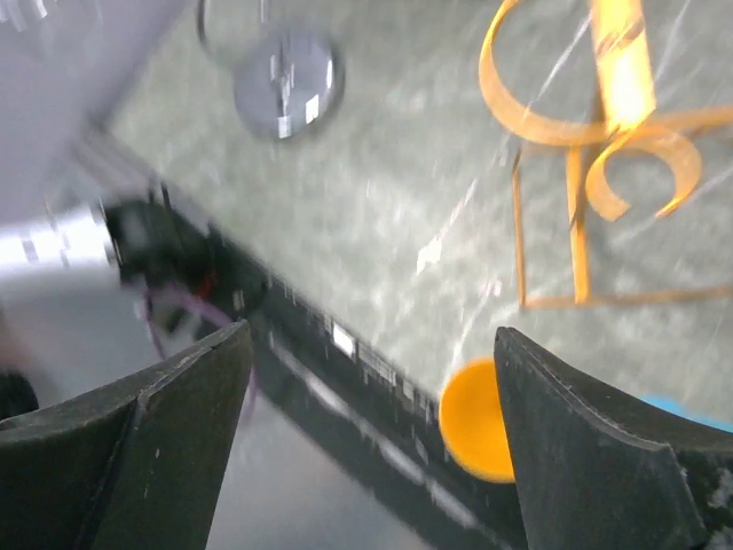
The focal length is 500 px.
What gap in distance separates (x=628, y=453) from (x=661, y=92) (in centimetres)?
53.4

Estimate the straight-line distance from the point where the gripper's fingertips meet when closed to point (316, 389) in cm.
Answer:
43.6

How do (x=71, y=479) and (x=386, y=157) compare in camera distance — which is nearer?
(x=71, y=479)

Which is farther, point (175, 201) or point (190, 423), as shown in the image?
point (175, 201)

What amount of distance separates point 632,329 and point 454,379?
0.222 m

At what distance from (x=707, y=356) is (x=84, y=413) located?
20.26 inches

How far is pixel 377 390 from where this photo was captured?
0.546 meters

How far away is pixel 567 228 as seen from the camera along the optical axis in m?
0.499

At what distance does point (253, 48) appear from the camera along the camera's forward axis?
2.097 feet

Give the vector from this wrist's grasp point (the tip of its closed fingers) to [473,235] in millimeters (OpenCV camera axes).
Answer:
(114, -61, 381)

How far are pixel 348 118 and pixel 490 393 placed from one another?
0.378 meters

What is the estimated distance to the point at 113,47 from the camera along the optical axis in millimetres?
700

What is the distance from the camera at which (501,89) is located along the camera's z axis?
0.539 m

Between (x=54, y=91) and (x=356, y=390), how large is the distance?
56.9 centimetres

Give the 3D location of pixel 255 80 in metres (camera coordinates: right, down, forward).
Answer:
(-0.139, -0.244, 0.629)

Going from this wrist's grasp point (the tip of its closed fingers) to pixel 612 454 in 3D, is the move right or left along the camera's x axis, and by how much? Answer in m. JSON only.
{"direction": "right", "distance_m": 0.034}

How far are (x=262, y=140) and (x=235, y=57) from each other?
125mm

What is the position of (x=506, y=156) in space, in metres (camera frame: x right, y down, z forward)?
(0.152, -0.128, 0.529)

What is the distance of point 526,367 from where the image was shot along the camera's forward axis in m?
0.113

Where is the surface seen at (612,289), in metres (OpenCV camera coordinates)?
(0.242, 0.014, 0.478)

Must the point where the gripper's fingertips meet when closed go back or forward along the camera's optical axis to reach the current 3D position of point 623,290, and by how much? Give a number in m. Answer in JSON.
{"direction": "forward", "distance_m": 0.325}

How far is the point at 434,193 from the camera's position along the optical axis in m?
0.551

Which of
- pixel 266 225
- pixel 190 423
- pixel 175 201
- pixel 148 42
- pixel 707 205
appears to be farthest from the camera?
pixel 148 42

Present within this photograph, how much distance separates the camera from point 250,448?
58.6 centimetres

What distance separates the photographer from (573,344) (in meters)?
0.484

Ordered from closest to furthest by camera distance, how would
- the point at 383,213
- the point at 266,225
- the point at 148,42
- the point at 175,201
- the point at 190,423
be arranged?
the point at 190,423, the point at 383,213, the point at 266,225, the point at 175,201, the point at 148,42

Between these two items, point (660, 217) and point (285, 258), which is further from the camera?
point (285, 258)
